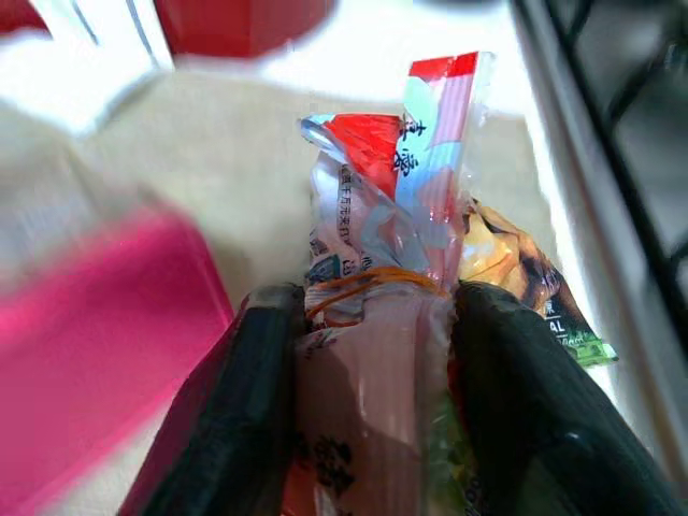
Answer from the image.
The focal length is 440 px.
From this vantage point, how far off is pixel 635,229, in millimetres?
About 195 millimetres from the camera.

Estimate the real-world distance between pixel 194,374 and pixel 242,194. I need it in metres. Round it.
roughly 0.15 metres

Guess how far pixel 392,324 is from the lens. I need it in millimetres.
Roughly 73 millimetres from the viewpoint.

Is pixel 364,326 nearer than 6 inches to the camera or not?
Yep.

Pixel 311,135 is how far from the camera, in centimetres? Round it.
12 centimetres from the camera.

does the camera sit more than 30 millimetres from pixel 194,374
Yep.

